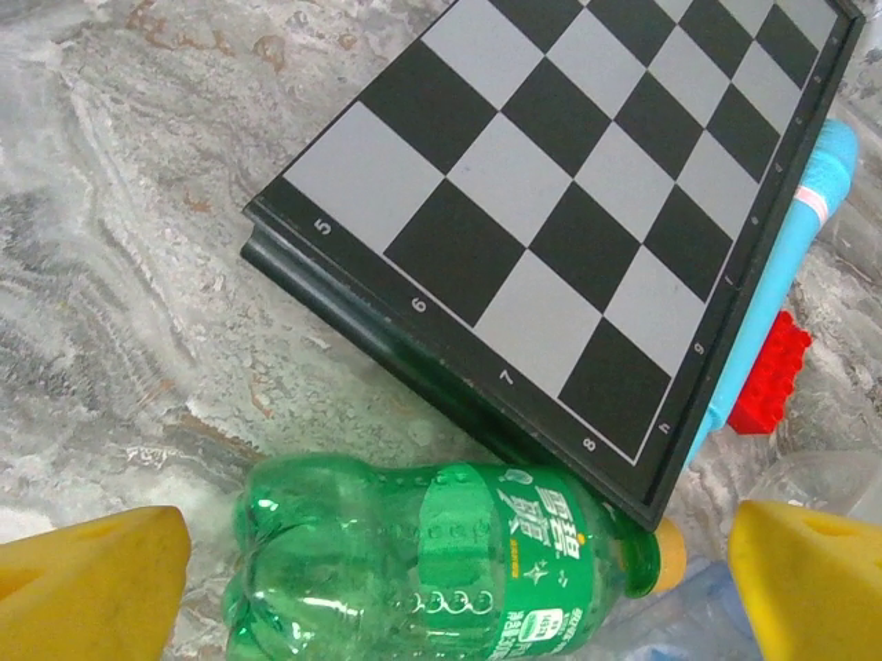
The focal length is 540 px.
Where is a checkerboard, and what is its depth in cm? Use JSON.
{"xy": [538, 207], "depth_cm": 20.6}
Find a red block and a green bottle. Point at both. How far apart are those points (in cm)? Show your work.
Red block: at (758, 412), depth ≈ 26.1 cm
Green bottle: at (455, 561), depth ≈ 14.6 cm
Difference in the image plane ≈ 15.1 cm
Depth difference = 26.1 − 14.6 = 11.5 cm
Straight-line distance = √(difference in the image plane² + depth difference²) = √(15.1² + 11.5²) = 19.0 cm
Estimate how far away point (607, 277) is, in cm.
21.2
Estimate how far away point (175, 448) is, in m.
0.179
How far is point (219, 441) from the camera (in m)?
0.185
